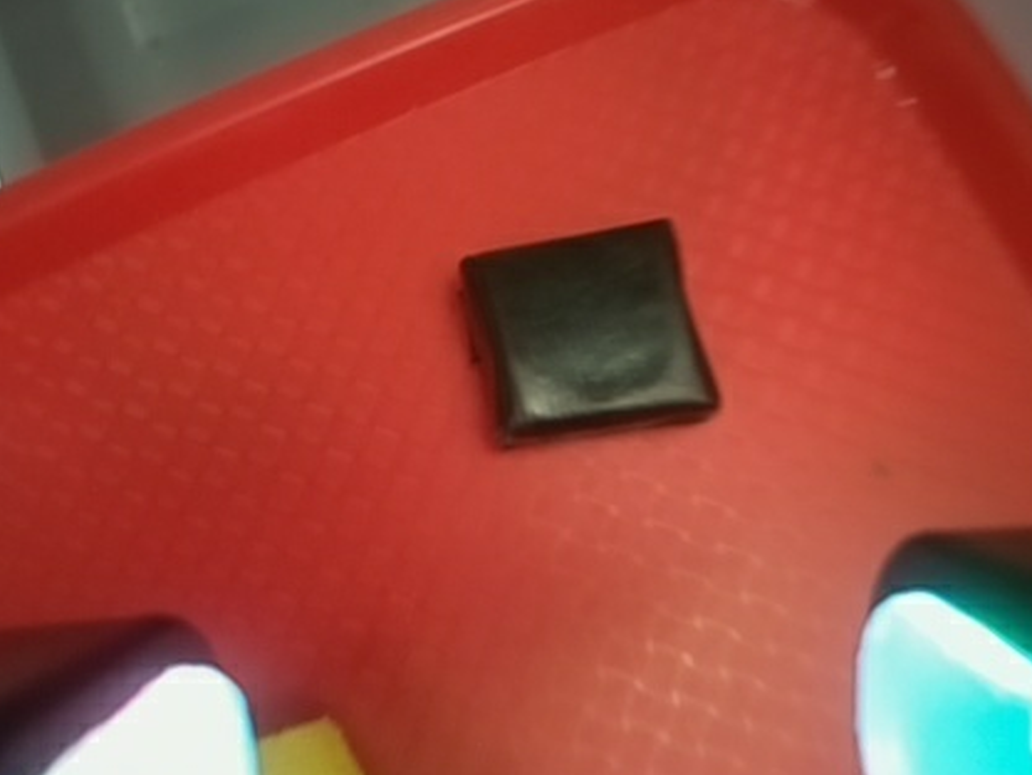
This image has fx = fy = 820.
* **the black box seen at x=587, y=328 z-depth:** 17 cm
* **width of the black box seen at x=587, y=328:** 4 cm
